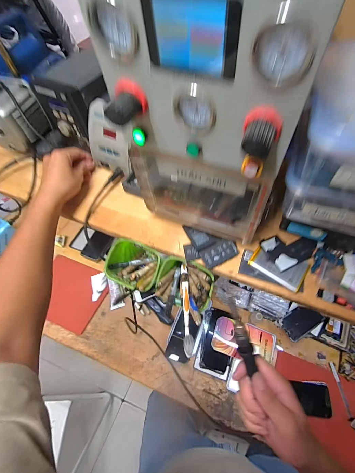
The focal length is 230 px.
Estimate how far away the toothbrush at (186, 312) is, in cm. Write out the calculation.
Edges: (185, 264), (189, 358)
Physical size across the line of sight ≈ 17.3 cm
Size in the image = √((189 - 185)² + (358 - 264)²) = 94 px
Depth = focal length · physical size / size in the image = 230 · 17.3 / 94 = 42.3 cm
